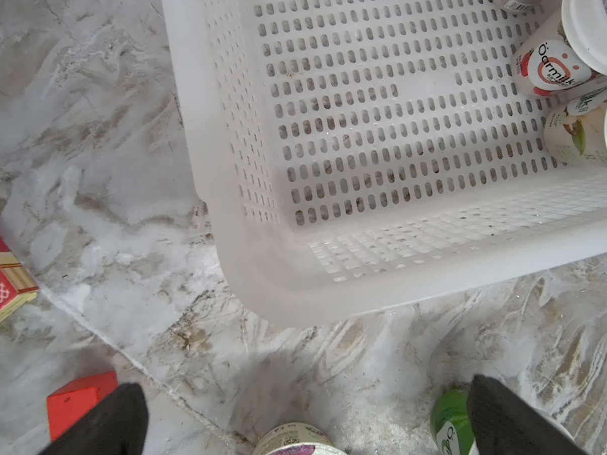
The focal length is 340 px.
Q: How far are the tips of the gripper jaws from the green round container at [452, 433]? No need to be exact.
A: 18 cm
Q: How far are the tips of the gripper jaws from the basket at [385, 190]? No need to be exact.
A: 18 cm
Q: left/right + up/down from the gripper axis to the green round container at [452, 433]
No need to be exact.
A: right by 9 cm, down by 13 cm
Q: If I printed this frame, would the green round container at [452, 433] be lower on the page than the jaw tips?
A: yes
